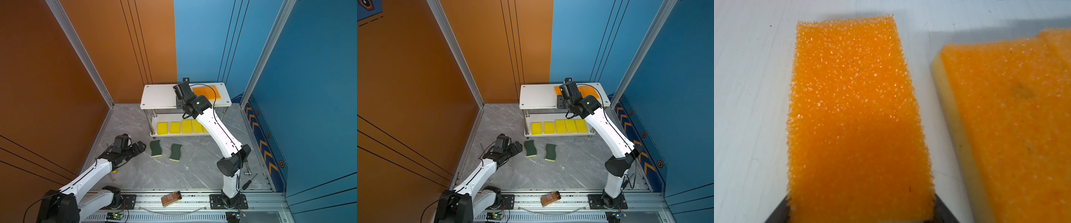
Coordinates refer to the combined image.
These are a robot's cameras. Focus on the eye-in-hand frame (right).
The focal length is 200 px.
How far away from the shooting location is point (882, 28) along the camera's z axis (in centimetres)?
12.6

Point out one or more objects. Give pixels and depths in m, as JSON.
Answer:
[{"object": "lone orange sponge", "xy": [857, 126], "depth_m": 0.097}]

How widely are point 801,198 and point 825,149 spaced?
21mm

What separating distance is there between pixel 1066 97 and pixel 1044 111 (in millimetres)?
17

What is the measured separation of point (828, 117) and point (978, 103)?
0.079 meters

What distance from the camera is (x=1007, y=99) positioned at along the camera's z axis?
11.6 centimetres

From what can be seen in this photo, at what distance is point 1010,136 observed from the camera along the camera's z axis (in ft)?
0.350

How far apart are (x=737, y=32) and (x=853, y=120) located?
130 mm

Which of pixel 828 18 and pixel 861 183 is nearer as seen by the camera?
pixel 861 183

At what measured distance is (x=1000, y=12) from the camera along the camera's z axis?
17.6cm

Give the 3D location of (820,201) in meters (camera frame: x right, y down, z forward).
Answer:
(-0.031, 0.035, 0.082)

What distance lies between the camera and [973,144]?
0.104m

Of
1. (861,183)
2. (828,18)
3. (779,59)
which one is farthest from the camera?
(828,18)

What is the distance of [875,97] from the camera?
105mm

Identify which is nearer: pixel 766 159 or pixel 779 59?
pixel 766 159

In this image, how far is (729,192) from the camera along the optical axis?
0.318 ft

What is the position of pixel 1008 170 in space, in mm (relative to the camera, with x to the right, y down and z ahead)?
(51, 24, 100)

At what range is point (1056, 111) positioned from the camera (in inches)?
4.53
